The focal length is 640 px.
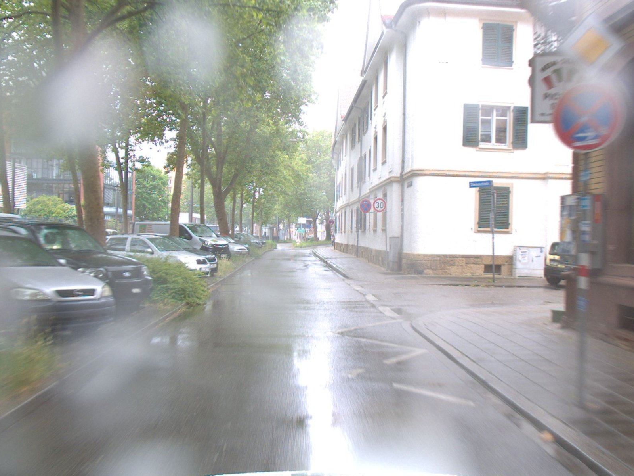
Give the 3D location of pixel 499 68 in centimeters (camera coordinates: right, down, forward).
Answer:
(169, -149, 592)

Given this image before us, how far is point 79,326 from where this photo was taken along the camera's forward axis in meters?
8.24

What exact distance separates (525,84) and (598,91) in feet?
2.40

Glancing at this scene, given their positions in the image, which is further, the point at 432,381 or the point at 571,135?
the point at 432,381

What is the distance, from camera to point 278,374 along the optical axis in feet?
23.2

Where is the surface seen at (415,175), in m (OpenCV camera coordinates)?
(3.74, -2.24, 24.29)

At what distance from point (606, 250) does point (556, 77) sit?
13.4ft

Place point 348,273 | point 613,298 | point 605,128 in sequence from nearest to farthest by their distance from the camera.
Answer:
1. point 605,128
2. point 613,298
3. point 348,273

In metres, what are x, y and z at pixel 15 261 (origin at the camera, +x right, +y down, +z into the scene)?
(-3.77, 0.28, 7.94)

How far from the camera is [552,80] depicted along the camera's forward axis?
5816 mm

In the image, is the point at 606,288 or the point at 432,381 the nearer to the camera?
the point at 606,288

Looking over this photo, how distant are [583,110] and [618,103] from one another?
11.5 inches

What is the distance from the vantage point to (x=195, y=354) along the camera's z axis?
26.8 ft

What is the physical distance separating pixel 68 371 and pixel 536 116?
6226 millimetres

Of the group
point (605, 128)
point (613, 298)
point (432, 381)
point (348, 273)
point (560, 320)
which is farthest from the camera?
point (348, 273)

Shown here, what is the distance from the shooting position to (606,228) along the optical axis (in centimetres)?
902

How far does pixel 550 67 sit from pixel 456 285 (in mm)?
16148

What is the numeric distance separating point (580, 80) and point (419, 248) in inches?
750

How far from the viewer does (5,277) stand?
7.98 metres

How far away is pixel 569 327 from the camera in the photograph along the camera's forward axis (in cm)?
994

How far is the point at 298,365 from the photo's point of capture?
297 inches

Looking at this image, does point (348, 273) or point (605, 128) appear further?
point (348, 273)

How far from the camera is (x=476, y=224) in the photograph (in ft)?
80.2
